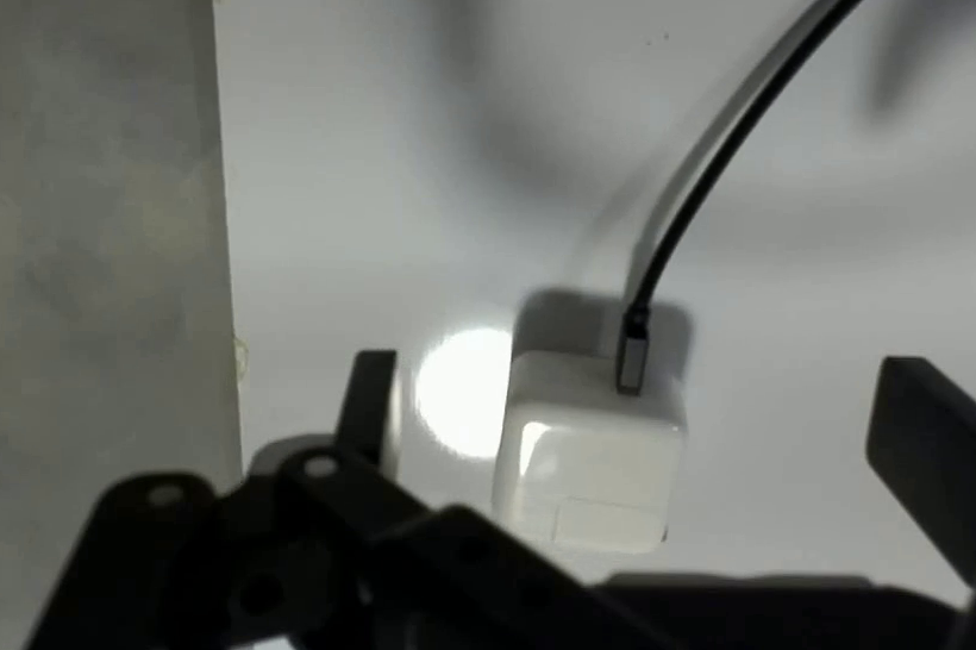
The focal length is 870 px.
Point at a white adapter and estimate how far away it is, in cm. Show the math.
Position in the image: (592, 442)
Opposite edges: (575, 546), (606, 358)
Size in the image = √((606 - 575)² + (546 - 358)²) = 191 px
Actual size ≈ 4.8 cm
Depth = focal length × actual size / size in the image = 870 × 4.8 / 191 = 21.9 cm
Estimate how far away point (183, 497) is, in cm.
10.7
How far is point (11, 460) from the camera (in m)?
0.34
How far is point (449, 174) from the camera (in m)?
0.22
